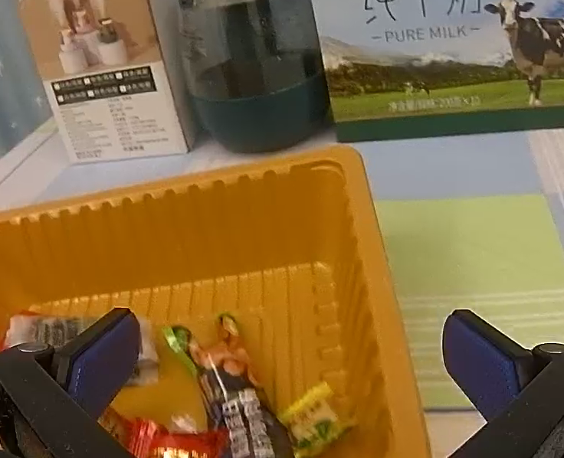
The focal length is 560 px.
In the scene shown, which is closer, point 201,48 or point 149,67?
point 201,48

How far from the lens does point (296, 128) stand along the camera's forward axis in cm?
48.9

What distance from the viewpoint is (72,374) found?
0.096 meters

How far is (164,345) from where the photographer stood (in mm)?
331

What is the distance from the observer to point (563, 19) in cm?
38.3

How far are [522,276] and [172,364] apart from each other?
0.689 feet

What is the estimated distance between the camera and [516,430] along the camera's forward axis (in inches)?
2.72

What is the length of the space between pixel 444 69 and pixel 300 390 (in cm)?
28.0

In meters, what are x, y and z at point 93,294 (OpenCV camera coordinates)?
(-0.129, 0.046, 0.376)

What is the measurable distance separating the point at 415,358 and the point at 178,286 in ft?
0.525

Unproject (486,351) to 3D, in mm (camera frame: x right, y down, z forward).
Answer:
(40, 25, 106)

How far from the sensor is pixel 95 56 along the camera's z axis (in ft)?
1.603

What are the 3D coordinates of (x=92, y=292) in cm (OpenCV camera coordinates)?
(-12.9, 4.5, 37.6)

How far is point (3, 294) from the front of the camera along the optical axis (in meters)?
0.364

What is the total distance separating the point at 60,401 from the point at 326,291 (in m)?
0.267

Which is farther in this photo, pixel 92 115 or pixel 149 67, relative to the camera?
pixel 92 115

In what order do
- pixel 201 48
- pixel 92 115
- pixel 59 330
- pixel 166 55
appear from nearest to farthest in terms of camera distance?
pixel 59 330, pixel 201 48, pixel 166 55, pixel 92 115

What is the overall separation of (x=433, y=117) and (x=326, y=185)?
0.173m

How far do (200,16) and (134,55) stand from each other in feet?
0.275

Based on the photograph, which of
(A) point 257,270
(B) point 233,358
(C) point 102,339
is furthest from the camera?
(A) point 257,270

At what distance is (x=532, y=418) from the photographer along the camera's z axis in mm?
71

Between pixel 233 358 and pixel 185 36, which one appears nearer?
pixel 233 358

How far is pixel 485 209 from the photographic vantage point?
37.6 cm
